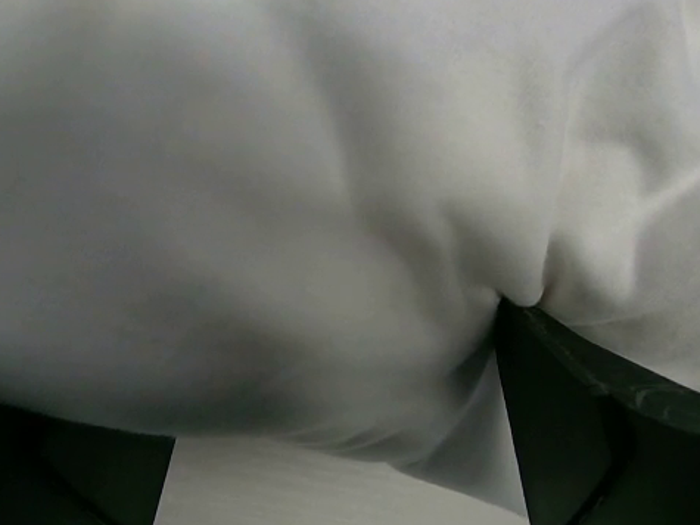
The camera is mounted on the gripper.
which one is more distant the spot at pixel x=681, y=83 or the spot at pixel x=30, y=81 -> The spot at pixel x=681, y=83
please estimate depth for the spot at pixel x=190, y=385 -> 108 mm
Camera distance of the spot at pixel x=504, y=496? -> 155 mm
